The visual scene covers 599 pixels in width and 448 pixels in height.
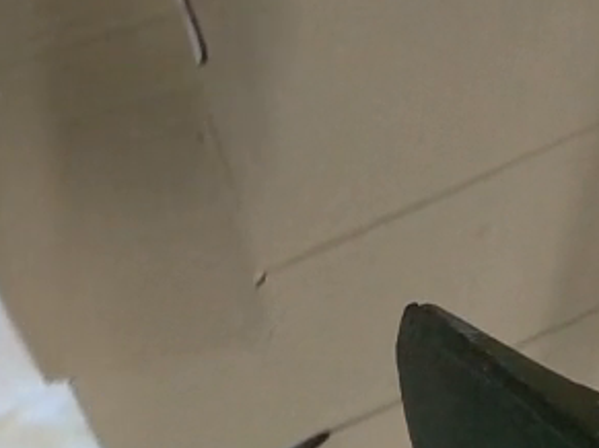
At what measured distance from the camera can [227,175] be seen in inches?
8.63

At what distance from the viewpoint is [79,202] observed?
20.4cm

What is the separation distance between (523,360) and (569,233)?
163mm

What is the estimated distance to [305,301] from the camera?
0.810 ft

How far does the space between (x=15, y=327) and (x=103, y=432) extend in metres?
0.043

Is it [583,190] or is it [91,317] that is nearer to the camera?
[91,317]

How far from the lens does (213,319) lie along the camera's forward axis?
0.235m

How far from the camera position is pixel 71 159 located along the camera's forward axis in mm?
198

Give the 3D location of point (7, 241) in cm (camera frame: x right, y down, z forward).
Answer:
(-6.8, 0.4, 19.9)

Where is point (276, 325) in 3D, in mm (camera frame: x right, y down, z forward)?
(-7, 28, 246)

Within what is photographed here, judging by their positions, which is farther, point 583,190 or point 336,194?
point 583,190

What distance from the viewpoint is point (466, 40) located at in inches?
9.32

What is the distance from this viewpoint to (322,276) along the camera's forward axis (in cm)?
24.6

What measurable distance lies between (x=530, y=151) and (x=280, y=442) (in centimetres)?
10.9

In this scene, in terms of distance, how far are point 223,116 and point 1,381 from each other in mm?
85

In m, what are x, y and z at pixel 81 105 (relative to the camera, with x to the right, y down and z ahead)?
(-0.049, -0.026, 0.194)

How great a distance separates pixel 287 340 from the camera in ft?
0.820

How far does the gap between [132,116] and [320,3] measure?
5.2 centimetres

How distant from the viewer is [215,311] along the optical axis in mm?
234

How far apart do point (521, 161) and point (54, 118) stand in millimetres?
135
